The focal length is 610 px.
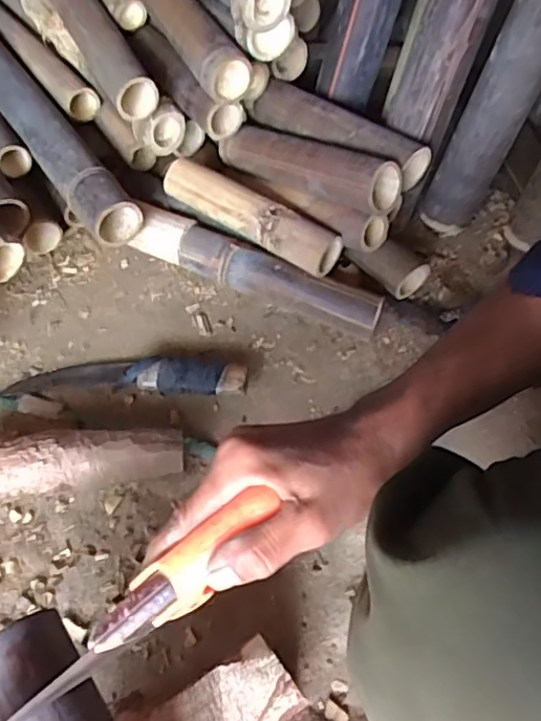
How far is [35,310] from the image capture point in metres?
0.76

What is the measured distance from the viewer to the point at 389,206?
2.254 feet

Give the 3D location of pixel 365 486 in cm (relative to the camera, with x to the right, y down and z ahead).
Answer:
(5.3, 7.1, 34.2)

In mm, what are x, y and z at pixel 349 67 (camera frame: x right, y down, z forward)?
(97, -361, 749)

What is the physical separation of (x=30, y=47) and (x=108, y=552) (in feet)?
2.38

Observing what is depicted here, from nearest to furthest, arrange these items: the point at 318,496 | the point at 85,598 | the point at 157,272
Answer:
the point at 318,496
the point at 85,598
the point at 157,272

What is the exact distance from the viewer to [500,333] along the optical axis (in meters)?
0.38

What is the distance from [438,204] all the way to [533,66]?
0.610 feet

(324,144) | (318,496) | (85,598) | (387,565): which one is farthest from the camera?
(324,144)

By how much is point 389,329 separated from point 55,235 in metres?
0.45

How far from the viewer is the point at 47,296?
0.77 m

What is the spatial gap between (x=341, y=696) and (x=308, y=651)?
0.04 m

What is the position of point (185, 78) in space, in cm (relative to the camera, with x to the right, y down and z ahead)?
(-10.7, -35.1, 74.7)

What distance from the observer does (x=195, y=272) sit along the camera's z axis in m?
0.78

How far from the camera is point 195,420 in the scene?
0.69 metres

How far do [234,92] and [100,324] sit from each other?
31.7 centimetres

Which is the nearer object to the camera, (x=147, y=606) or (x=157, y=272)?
(x=147, y=606)

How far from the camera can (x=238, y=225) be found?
737 millimetres

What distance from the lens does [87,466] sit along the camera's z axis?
0.59 metres

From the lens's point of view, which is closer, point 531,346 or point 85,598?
point 531,346

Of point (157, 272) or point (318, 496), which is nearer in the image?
point (318, 496)

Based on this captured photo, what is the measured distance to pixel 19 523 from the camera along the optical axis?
614mm

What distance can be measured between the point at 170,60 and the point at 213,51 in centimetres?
17.7
